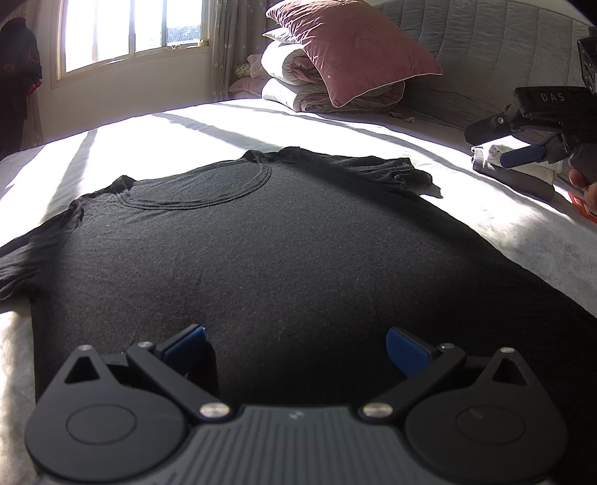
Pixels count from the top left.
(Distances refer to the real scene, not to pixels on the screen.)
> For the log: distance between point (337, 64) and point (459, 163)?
Somewhere around 519 mm.
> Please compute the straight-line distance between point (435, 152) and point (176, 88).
They're about 2275 mm apart.
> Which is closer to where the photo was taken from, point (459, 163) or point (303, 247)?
Point (303, 247) is closer.
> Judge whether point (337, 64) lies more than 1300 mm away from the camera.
no
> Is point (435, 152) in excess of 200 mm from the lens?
yes
